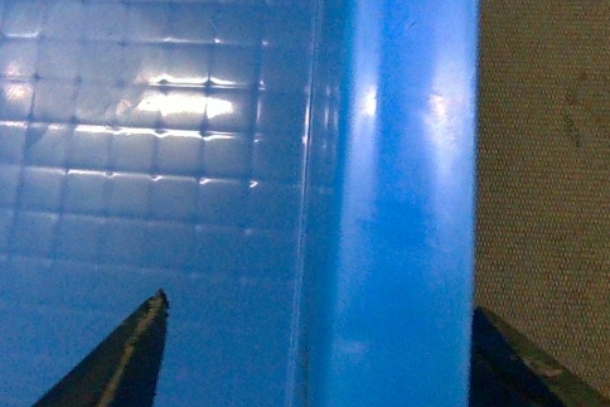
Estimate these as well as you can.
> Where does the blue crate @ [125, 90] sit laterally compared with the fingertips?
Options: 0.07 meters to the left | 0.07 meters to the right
0.07 meters to the left
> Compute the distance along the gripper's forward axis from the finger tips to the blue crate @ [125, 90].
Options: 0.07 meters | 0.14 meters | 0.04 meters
0.14 meters
